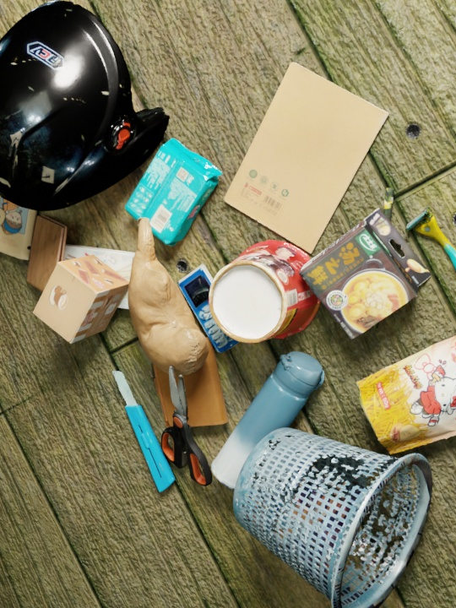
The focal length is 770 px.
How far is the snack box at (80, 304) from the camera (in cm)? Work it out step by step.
Opposite edges: (102, 261), (60, 336)
Real size ~ 12.5 cm
Size in the image = sqrt((102 - 60)**2 + (336 - 261)**2) = 86 px
Distance from the camera = focal length * real size / size in the image = 770 * 12.5 / 86 = 111.9 cm
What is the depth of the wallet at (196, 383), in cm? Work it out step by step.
Opposite edges: (209, 342), (224, 424)
Real size ~ 12.3 cm
Size in the image = sqrt((224 - 209)**2 + (424 - 342)**2) = 83 px
Distance from the camera = focal length * real size / size in the image = 770 * 12.3 / 83 = 114.1 cm
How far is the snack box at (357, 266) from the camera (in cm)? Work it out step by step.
Opposite edges: (324, 306), (407, 242)
Real size ~ 13.3 cm
Size in the image = sqrt((407 - 324)**2 + (306 - 242)**2) = 105 px
Distance from the camera = focal length * real size / size in the image = 770 * 13.3 / 105 = 97.5 cm
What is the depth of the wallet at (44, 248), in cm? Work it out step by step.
Opposite edges: (53, 219), (40, 291)
Real size ~ 11.3 cm
Size in the image = sqrt((53 - 40)**2 + (291 - 219)**2) = 73 px
Distance from the camera = focal length * real size / size in the image = 770 * 11.3 / 73 = 119.2 cm
